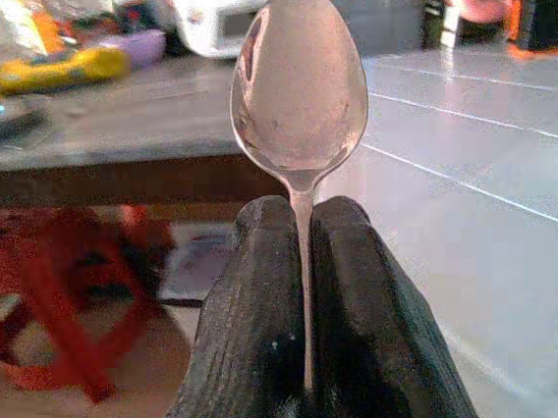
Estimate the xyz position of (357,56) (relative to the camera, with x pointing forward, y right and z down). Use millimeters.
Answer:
(125, 24, -48)

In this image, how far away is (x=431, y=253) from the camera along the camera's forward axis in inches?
7.96

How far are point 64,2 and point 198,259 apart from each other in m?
0.784

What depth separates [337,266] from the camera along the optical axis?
68 millimetres

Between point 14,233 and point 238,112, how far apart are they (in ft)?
3.031

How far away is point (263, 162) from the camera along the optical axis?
0.404ft

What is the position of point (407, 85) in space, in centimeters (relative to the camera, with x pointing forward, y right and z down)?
(48.4, 15.5, -15.0)

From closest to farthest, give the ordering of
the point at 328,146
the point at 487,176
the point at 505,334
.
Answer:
the point at 328,146
the point at 505,334
the point at 487,176

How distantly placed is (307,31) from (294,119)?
1.06 inches

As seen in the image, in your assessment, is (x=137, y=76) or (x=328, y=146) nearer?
(x=328, y=146)

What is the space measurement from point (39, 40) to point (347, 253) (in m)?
1.096

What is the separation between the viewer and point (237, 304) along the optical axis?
0.061m

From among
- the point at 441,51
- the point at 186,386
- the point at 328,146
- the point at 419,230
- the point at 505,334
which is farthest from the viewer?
the point at 441,51

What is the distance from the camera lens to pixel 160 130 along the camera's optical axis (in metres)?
0.468

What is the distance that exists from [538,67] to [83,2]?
1.077m

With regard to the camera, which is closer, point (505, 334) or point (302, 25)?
point (302, 25)

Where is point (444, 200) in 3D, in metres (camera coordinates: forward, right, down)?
(0.244, 0.100, -0.005)

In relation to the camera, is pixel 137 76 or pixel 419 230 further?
pixel 137 76

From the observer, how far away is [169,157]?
44.1cm

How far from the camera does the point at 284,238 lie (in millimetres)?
74

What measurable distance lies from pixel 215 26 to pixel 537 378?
2.522 feet

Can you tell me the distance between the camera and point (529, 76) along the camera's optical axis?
1.453 feet

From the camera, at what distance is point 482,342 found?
151 millimetres
